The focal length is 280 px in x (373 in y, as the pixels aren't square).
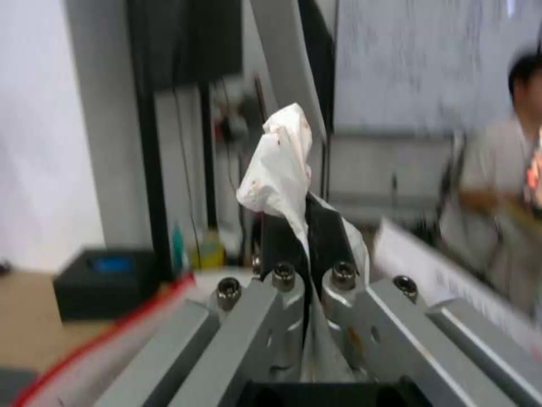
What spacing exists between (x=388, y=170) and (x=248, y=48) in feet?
5.704

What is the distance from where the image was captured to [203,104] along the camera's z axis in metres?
1.304

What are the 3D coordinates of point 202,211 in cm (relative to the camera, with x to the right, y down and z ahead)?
(-35.3, 3.8, 140.1)

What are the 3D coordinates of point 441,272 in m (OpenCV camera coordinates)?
(0.236, 0.074, 0.379)

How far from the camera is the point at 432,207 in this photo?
9.723ft

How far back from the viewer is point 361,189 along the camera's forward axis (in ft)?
9.982

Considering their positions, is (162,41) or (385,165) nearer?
(162,41)

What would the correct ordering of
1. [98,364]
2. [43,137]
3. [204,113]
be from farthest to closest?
[204,113], [43,137], [98,364]

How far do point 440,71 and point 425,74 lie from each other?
11.9cm

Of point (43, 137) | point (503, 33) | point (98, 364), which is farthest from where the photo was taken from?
point (503, 33)

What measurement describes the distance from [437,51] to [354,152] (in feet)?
3.236

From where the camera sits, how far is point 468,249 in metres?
1.639

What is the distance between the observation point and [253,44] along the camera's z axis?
8.492ft

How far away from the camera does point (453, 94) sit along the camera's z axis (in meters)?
2.495

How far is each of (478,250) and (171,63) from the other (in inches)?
68.70

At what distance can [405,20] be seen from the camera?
234.5 centimetres

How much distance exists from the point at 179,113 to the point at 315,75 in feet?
2.551

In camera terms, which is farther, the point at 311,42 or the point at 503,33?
the point at 503,33

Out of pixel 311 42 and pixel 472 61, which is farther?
pixel 472 61

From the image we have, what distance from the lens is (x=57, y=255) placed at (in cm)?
80.1

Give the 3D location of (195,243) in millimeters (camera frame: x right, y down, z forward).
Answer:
(-336, 137, 1203)

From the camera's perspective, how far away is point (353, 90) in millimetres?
2557

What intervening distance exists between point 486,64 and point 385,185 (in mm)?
1165
